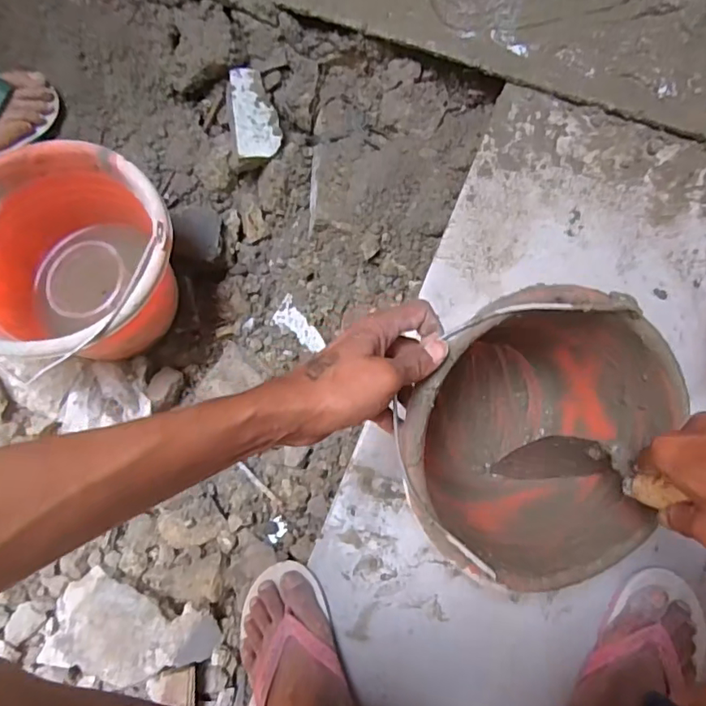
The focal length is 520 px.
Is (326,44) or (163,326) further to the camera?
(326,44)

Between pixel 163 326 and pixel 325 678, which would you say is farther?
pixel 163 326

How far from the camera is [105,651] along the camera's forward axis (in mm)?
587

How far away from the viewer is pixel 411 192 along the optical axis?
69.3 centimetres

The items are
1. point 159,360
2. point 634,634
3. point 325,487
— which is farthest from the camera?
point 159,360

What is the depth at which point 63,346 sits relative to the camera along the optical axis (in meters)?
0.53

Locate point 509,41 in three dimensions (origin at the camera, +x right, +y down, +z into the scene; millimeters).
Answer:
(196, -384, 673)

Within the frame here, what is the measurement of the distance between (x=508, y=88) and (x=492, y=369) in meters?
0.37

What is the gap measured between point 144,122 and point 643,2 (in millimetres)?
661

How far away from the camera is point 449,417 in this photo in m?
0.55

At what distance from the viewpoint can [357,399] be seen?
1.093 ft

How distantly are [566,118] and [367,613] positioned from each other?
2.072ft

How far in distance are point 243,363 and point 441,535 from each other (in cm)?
34.9

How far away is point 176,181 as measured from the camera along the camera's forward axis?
0.75 metres

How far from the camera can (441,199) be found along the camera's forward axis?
685 millimetres

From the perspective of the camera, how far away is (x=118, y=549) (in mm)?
650

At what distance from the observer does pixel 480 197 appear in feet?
2.13

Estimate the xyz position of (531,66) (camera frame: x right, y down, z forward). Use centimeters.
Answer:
(22.4, -35.4, 66.9)

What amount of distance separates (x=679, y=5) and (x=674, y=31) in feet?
0.09

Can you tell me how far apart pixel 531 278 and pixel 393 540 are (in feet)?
1.13

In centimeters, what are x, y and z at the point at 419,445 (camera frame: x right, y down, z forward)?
(5.1, 7.1, 38.9)

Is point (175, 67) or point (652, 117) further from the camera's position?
point (175, 67)

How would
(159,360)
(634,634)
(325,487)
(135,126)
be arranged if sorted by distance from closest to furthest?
(634,634) < (325,487) < (159,360) < (135,126)
